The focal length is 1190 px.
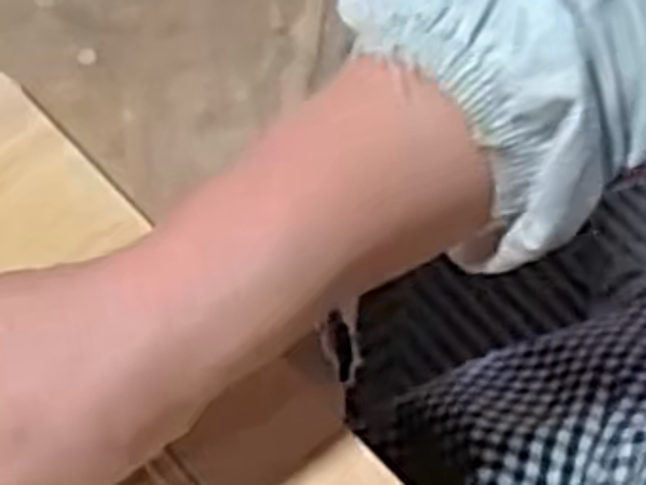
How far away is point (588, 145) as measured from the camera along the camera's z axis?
306 millimetres

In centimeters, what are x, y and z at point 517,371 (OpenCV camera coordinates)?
(8.6, 5.7, 56.2)

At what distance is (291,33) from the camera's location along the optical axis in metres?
0.488

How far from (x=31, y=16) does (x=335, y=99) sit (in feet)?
0.689

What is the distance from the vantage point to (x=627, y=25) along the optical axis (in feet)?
1.023

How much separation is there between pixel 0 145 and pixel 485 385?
250mm

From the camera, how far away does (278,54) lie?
1.585 ft

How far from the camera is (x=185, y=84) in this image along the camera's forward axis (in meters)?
0.473

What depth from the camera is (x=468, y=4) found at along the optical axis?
0.309 m

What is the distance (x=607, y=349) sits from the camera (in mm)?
550

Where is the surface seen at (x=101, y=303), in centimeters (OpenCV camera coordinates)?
(-5.6, 1.5, 29.6)

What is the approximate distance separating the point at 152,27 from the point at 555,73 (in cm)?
23.2

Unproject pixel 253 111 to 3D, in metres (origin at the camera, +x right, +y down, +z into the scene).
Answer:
(-0.028, -0.053, 0.473)

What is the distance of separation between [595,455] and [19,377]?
0.921 ft

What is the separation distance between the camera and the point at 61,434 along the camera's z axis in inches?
11.47

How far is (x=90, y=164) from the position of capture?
0.440 meters
